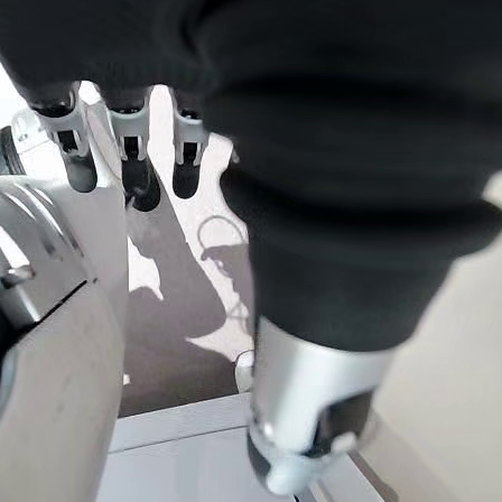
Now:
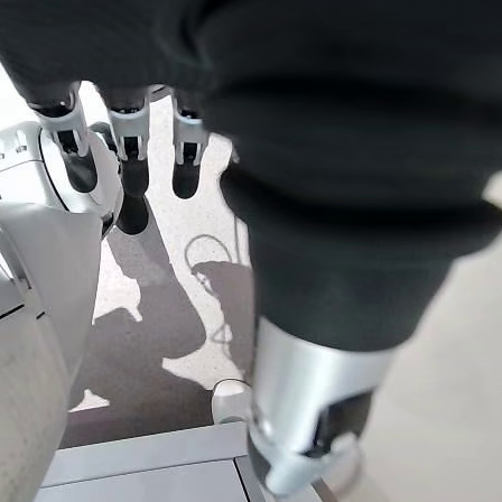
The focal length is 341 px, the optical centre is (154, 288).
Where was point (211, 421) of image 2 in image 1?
[236, 390]
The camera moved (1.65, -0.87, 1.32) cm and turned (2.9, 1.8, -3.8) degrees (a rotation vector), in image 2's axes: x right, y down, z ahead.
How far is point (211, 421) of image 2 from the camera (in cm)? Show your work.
In image 1: (236, 390)
Lens distortion: small
With the camera's turn undone = (236, 390) rotated by (-2.9, -1.8, 3.8) degrees = (218, 413)
Parallax in y = 413 − 421 = -8 px, too small to triangulate
Estimated depth ≈ 77.0 cm
